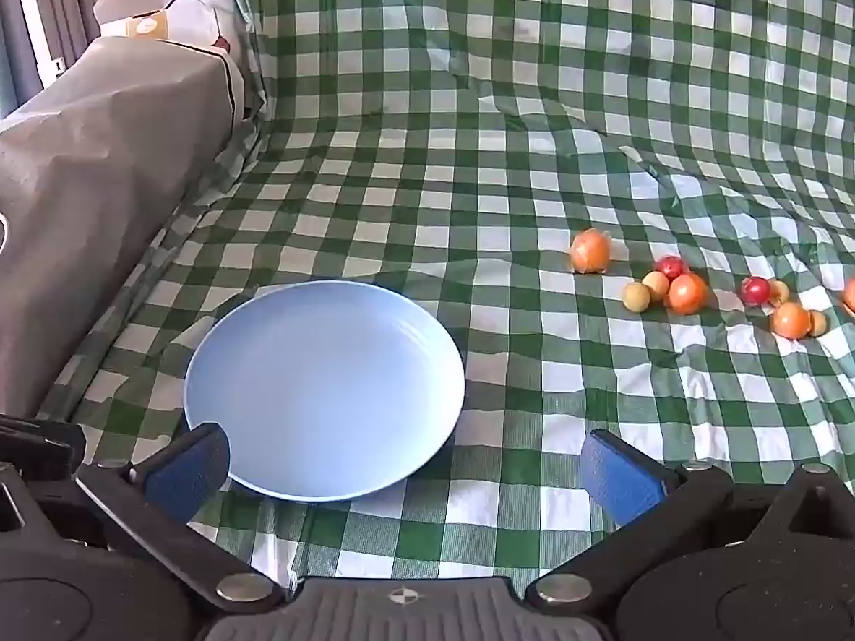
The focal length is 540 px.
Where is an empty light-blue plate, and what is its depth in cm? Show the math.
Location: (325, 391)
Endpoints: (183, 392), (465, 392)
Apparent size = 465 − 183 = 282 px
True size ≈ 19.6 cm
Distance = focal length × true size ÷ apparent size = 540 × 19.6 ÷ 282 = 37.5 cm
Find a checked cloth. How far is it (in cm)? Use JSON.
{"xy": [556, 37], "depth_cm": 61.2}
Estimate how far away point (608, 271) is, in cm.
49.4
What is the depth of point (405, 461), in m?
0.333
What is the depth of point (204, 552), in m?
0.064
